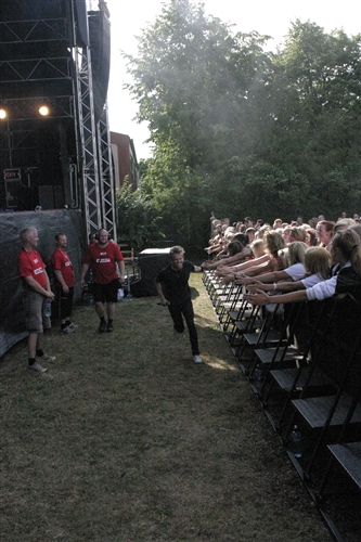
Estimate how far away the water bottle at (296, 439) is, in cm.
386.3
